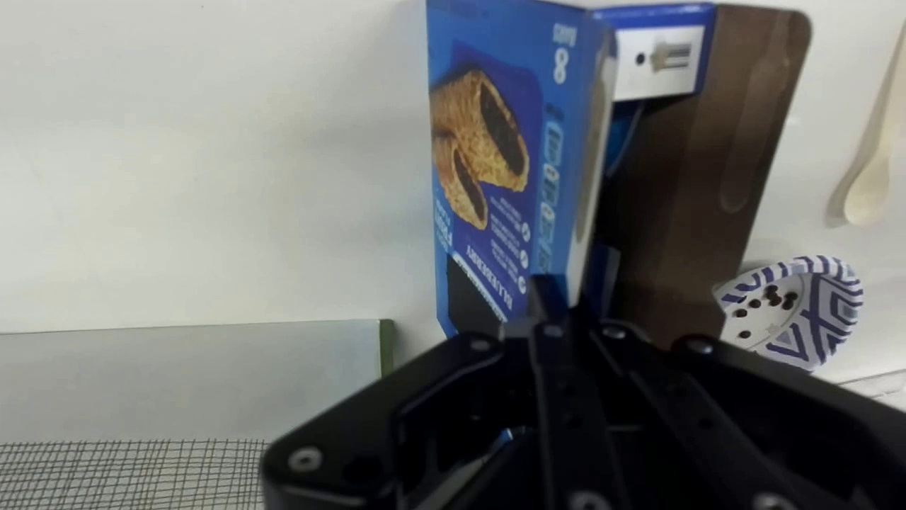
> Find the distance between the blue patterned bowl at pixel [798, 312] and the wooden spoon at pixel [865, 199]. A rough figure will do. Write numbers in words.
Eleven centimetres.
